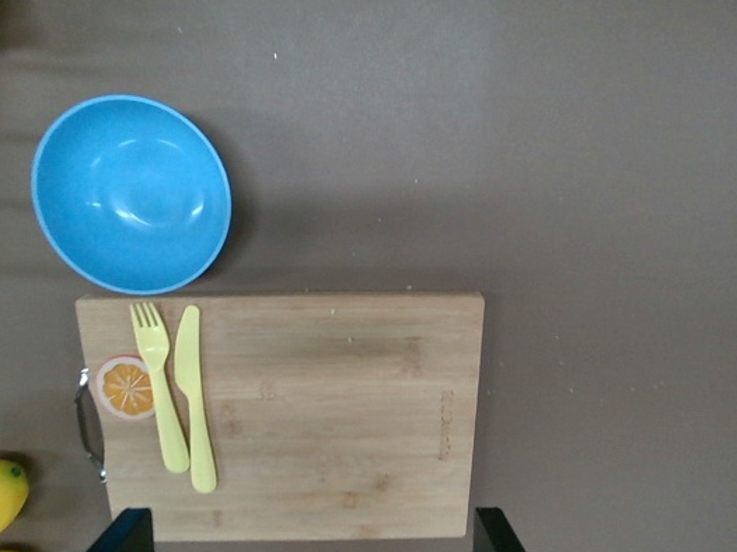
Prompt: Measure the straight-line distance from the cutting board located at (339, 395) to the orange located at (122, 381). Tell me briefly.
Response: 0.181 m

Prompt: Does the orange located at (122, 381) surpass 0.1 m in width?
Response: No

